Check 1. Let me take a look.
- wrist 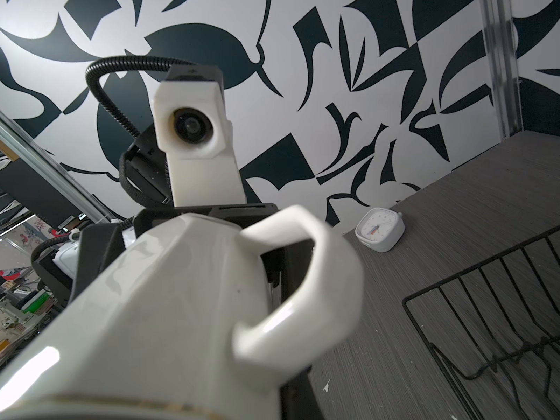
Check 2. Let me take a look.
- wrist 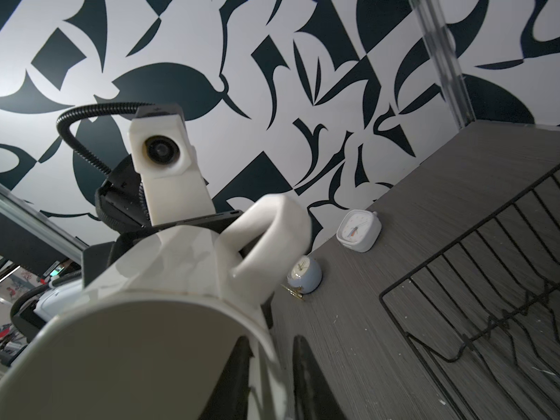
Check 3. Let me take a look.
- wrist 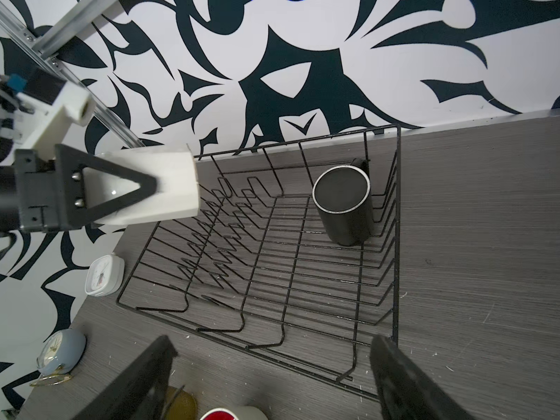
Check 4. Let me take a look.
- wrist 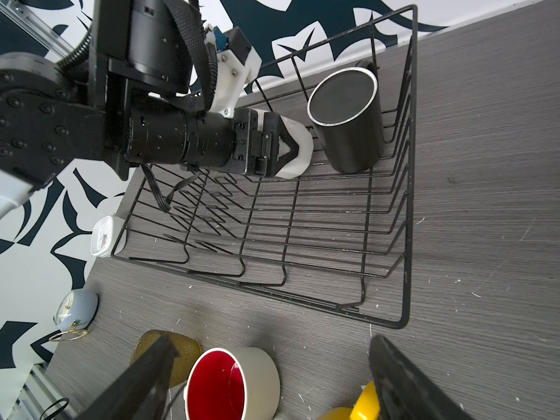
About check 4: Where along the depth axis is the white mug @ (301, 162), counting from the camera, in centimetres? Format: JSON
{"value_cm": 34.2}
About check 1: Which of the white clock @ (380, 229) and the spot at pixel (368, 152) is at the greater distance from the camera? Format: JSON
{"value": "spot at pixel (368, 152)"}
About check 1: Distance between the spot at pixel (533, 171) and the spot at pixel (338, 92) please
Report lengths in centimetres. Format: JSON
{"value_cm": 41.6}
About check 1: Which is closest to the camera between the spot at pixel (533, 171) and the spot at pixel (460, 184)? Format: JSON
{"value": "spot at pixel (533, 171)"}
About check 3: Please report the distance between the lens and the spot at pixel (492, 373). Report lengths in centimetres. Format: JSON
{"value_cm": 27.4}
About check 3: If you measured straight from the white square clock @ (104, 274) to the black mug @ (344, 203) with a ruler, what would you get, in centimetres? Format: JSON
{"value_cm": 63.3}
